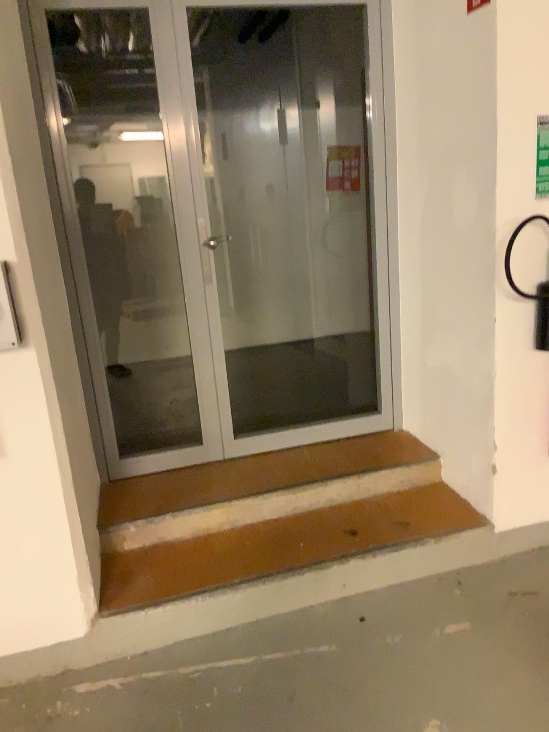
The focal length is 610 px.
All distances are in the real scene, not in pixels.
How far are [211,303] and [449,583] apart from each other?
5.07 ft

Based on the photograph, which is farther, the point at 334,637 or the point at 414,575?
the point at 414,575

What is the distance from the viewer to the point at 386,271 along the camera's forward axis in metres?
2.86

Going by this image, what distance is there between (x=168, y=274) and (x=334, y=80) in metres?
2.03

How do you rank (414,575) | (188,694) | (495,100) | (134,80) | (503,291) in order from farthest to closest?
(134,80), (414,575), (503,291), (495,100), (188,694)

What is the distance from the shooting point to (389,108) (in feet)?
8.87

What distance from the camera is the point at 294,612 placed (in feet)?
7.43

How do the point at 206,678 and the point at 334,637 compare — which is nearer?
the point at 206,678

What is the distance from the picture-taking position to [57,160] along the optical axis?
2.44 m

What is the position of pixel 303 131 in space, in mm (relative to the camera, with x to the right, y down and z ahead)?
(239, -1812, 4863)

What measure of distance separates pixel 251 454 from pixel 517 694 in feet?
4.72

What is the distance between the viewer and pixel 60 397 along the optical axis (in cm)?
202

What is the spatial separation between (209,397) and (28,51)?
61.4 inches

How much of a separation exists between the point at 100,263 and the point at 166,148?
2.20 m

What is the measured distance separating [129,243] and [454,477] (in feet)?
10.3

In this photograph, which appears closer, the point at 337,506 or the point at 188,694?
the point at 188,694

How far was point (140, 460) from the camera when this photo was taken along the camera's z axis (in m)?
2.88

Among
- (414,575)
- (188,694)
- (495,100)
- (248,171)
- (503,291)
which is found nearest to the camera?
(188,694)

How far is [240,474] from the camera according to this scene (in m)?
2.70

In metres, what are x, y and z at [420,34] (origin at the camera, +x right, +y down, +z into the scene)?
(0.59, -1.30, 2.44)

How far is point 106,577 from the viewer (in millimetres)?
2301

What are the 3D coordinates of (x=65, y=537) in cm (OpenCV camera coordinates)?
(-68, 59, 199)

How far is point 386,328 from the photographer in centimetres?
294
